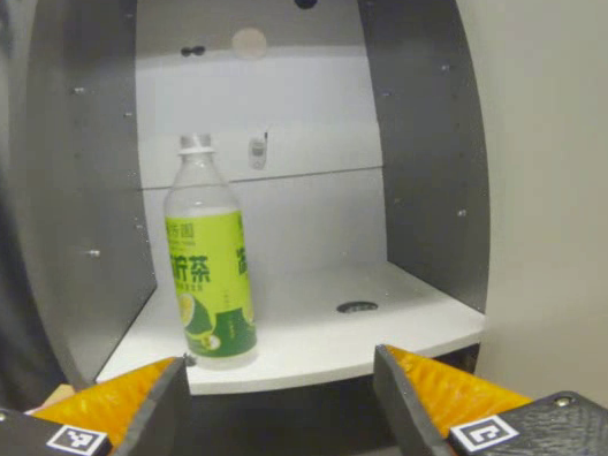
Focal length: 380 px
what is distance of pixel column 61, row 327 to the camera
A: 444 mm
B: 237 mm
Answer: B
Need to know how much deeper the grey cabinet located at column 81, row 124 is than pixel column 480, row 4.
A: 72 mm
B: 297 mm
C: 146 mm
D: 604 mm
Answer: A
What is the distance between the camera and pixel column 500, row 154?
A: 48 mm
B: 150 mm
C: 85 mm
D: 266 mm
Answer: D
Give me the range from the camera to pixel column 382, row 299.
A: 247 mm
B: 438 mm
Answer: B
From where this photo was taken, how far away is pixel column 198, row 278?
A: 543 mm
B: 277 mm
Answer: B
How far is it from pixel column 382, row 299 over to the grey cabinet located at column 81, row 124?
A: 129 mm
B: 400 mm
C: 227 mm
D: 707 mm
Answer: B
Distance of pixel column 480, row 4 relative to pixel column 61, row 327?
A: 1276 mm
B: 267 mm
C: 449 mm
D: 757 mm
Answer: C
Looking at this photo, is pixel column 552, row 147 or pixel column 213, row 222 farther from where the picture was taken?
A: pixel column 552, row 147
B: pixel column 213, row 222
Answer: B
